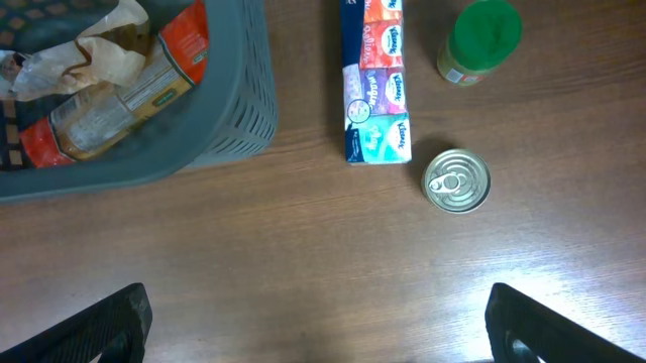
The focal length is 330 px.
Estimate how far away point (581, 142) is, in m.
0.40
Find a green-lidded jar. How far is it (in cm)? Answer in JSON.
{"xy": [482, 40], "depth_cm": 33.4}
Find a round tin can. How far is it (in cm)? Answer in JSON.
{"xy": [456, 180], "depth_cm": 38.5}
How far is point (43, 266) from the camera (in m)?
0.49
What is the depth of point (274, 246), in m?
0.44
